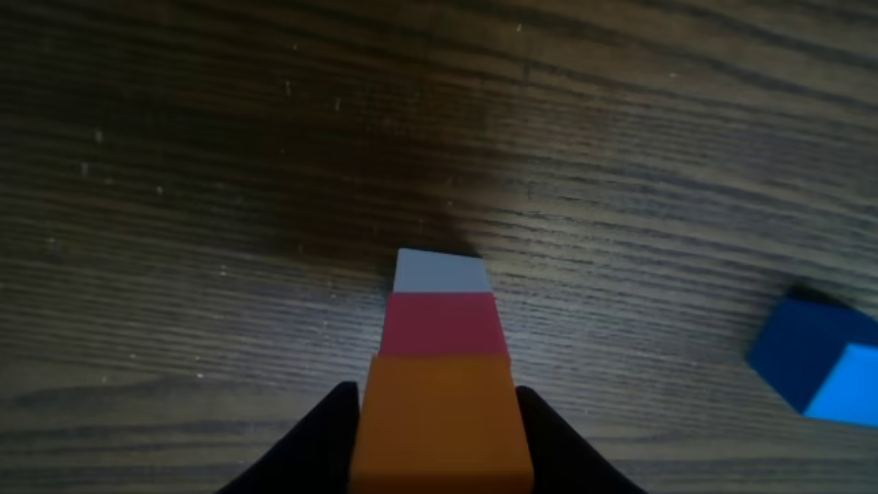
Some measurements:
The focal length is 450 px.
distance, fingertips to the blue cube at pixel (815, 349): 112 mm
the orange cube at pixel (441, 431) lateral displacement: 3 mm to the right
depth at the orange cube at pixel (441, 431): 68 mm
